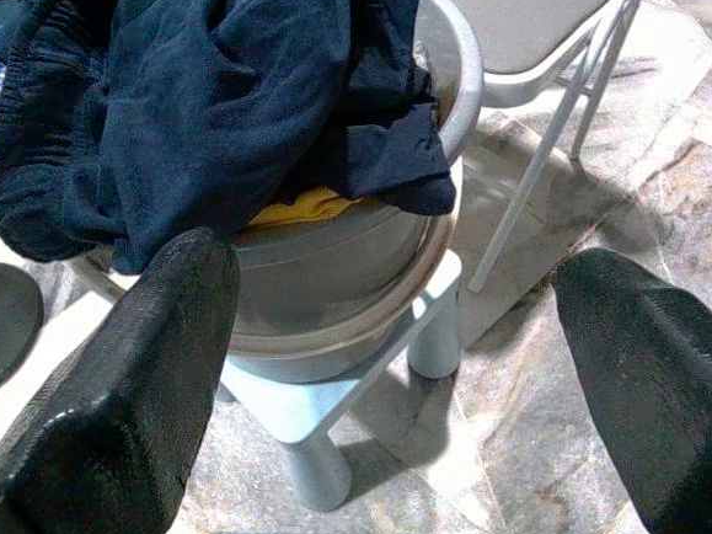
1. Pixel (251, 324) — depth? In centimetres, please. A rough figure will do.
35 cm
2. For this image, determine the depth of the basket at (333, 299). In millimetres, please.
342 mm
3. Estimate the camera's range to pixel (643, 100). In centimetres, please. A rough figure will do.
110 cm
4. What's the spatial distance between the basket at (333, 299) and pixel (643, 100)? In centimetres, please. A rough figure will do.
108 cm
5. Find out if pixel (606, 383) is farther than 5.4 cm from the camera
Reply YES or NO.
YES
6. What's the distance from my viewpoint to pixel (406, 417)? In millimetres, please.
776 mm
